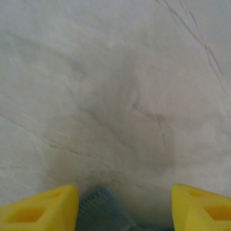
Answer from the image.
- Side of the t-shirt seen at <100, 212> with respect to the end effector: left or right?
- left
